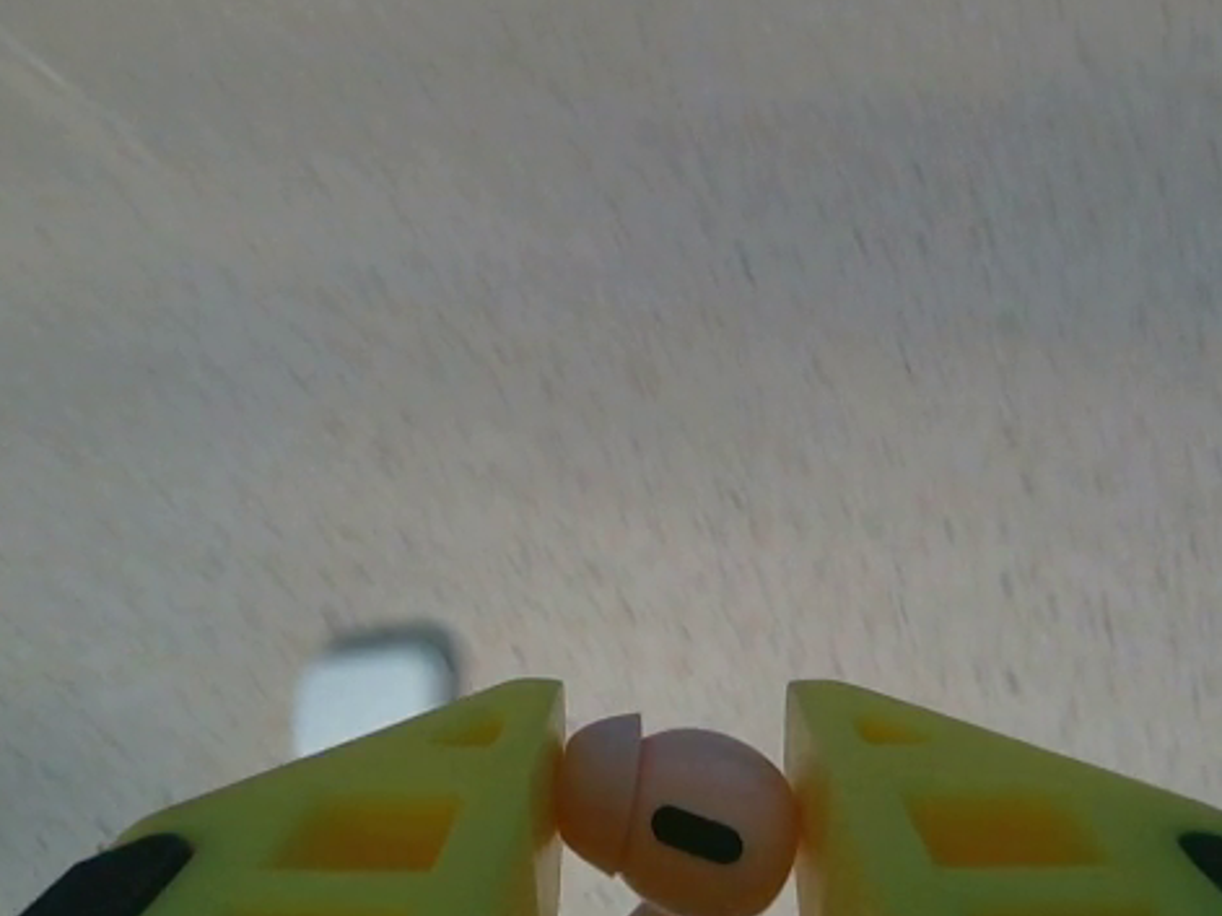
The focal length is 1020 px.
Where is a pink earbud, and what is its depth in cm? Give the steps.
Pixel: (683, 834)
Opposite edges: (584, 860), (787, 788)
Apparent span = sqrt((787 - 584)**2 + (860 - 788)**2) = 215 px
Actual span ~ 1.8 cm
Depth = focal length * actual span / apparent span = 1020 * 1.8 / 215 = 8.5 cm
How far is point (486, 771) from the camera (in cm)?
7.2
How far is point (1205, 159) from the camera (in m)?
0.382
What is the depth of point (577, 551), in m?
0.383
